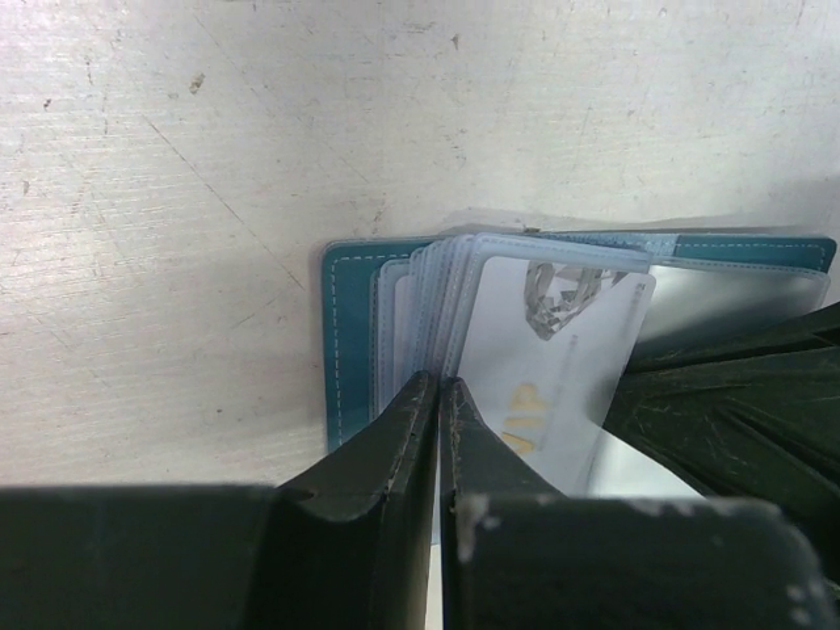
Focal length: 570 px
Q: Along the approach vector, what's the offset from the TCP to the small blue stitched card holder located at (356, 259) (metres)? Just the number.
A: 0.018
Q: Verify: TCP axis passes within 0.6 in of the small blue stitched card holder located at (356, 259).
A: no
